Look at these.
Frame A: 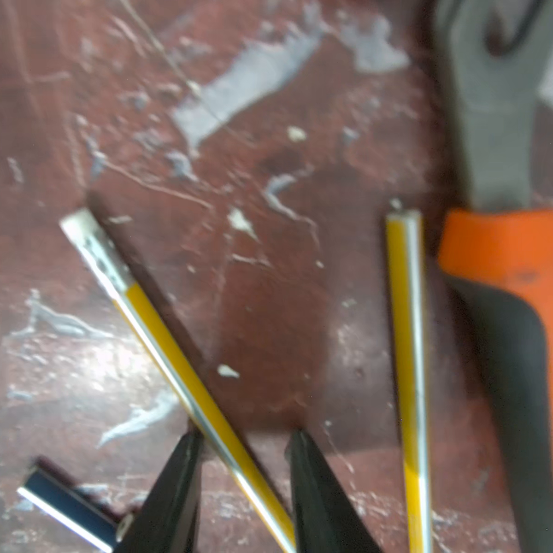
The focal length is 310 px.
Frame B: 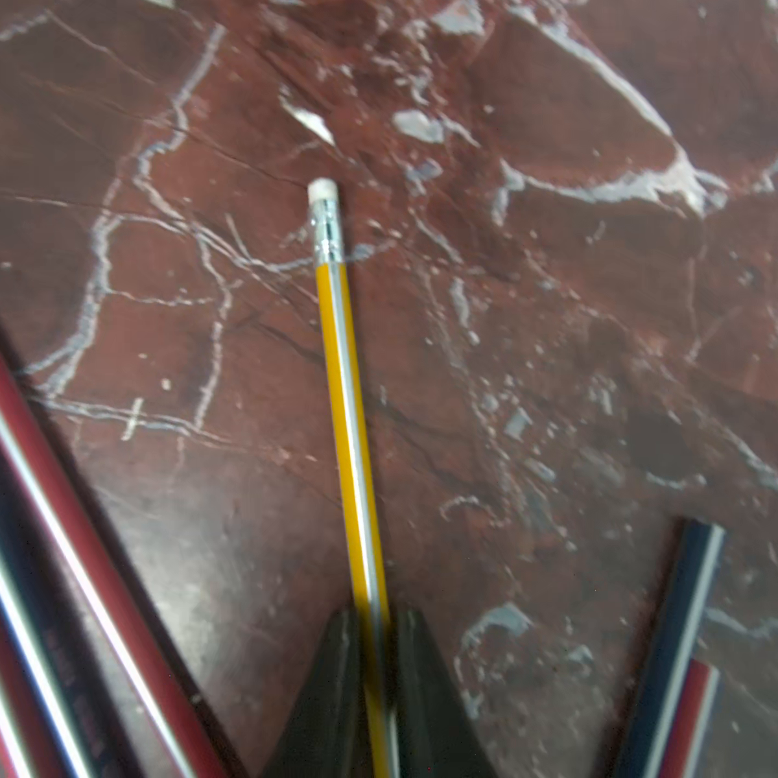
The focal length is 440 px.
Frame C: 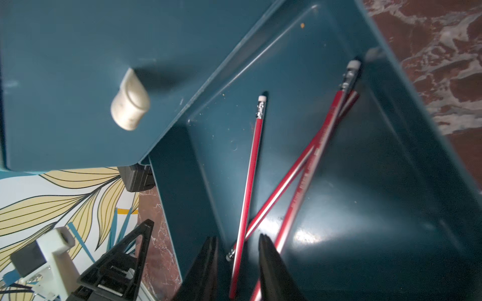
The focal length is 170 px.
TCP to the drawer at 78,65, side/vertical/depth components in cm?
left 6 / up 9 / forward 1
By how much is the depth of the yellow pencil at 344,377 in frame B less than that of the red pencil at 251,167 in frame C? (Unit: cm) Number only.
6
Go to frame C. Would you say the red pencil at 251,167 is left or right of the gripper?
right
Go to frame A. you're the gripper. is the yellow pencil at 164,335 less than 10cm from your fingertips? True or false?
True
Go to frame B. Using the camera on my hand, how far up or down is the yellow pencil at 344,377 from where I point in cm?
up 4
